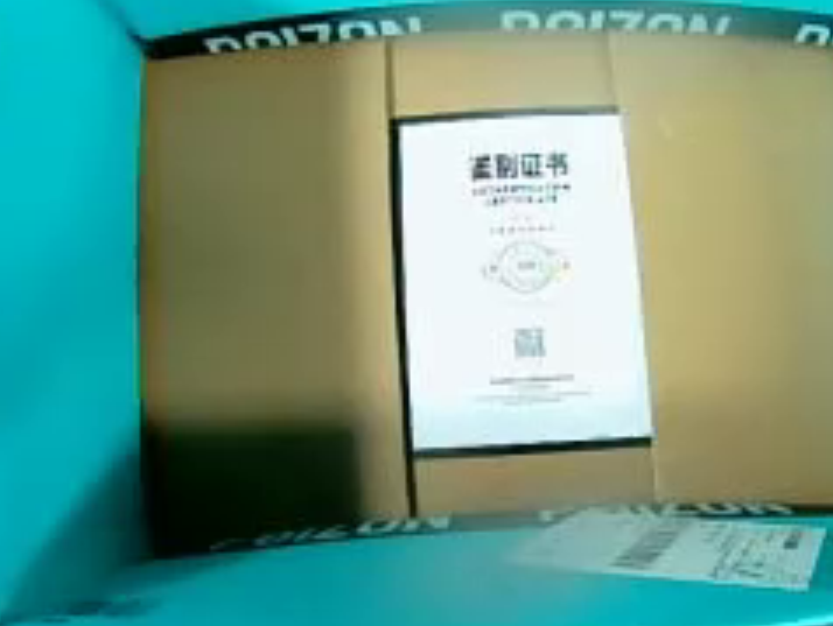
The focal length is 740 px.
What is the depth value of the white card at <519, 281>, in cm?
34.8cm
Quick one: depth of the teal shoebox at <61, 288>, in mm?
268mm
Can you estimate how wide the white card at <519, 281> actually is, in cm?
11.6cm
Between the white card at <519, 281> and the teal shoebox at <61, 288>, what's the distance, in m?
0.212m
